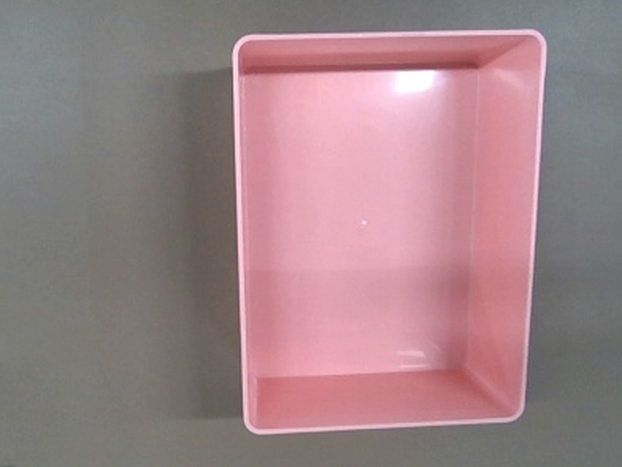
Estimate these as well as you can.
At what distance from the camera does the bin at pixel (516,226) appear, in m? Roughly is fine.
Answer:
Its depth is about 0.54 m.
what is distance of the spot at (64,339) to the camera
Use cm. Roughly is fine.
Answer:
Close to 57 cm.
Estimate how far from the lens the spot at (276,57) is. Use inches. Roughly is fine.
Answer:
Somewhere near 21 in.
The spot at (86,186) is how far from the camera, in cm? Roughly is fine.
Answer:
That's 56 cm.
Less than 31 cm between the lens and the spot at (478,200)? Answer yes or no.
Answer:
No
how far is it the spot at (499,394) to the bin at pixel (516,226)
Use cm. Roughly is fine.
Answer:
The distance is about 15 cm.
